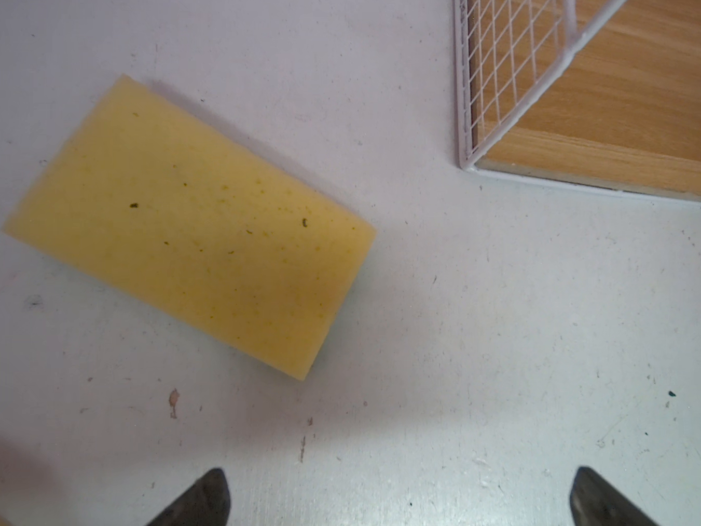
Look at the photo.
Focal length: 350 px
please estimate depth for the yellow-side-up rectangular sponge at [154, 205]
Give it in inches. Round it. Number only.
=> 5
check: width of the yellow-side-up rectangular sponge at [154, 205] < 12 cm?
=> yep
